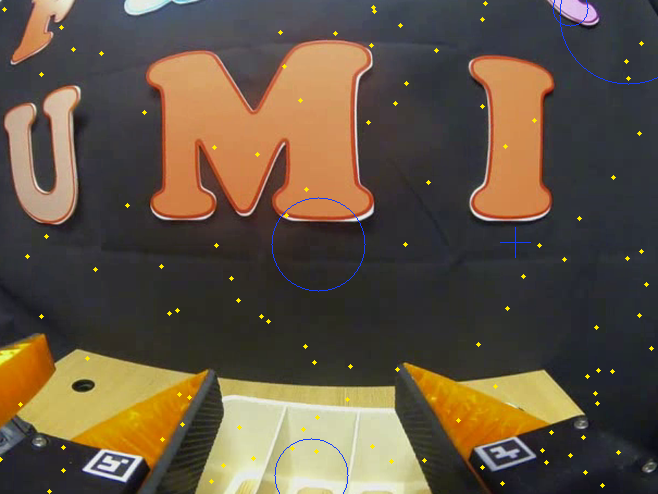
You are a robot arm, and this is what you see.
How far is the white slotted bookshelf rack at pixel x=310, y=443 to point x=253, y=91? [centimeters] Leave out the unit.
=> 55.2
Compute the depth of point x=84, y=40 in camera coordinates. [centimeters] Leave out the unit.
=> 46.2
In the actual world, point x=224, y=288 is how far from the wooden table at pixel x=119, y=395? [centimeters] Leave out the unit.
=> 35.1
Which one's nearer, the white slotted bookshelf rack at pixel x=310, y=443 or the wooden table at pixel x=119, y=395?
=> white slotted bookshelf rack
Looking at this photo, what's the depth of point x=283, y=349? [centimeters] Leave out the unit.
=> 61.7
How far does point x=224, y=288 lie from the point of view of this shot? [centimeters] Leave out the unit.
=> 58.0
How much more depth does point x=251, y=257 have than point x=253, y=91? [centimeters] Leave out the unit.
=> 8.2
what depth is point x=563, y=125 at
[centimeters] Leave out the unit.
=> 46.2
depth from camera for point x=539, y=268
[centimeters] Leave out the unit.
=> 53.4
